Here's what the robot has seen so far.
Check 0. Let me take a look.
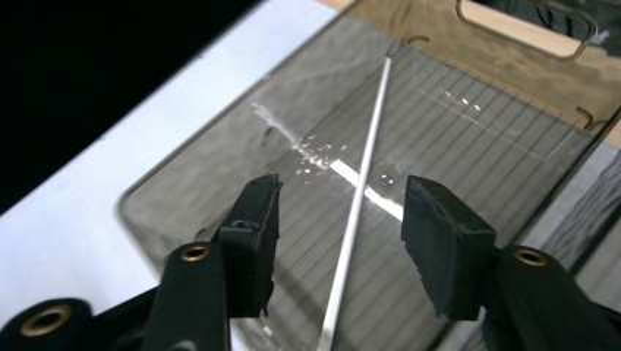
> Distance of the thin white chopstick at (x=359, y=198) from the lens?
221 mm
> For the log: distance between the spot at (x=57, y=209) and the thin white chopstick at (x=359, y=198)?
262 mm
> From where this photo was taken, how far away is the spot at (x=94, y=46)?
318 mm
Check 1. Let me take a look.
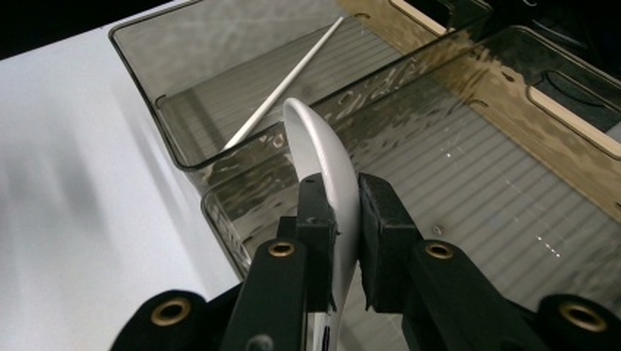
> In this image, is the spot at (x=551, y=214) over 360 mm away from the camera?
no
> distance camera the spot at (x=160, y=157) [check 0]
279 mm
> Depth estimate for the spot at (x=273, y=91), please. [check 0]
201 mm
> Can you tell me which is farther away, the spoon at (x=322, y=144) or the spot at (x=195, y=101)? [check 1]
the spot at (x=195, y=101)
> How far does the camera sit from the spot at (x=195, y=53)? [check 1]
293 mm
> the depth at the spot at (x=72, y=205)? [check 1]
254 mm
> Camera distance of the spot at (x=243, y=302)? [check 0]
71 mm
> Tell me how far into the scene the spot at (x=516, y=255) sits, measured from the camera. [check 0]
65 mm
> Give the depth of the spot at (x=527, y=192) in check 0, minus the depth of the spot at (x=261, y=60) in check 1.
-130 mm
